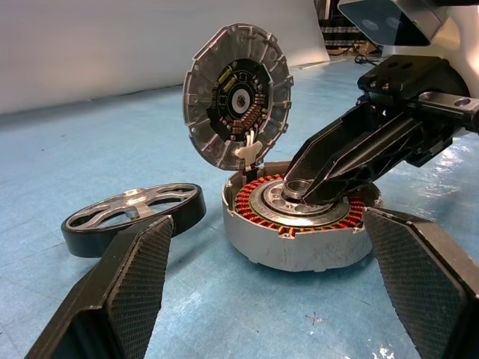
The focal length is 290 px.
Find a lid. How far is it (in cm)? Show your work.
Location: (238, 81)
Endpoints: (238, 24), (238, 170)
Span in pixels = 170 - 24 = 146 px
Actual span ≈ 8.8 cm
Distance = focal length × actual span / span in pixels = 290 × 8.8 / 146 = 17.5 cm
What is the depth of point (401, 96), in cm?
14.4
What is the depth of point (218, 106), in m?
0.18
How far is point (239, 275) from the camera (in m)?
0.16
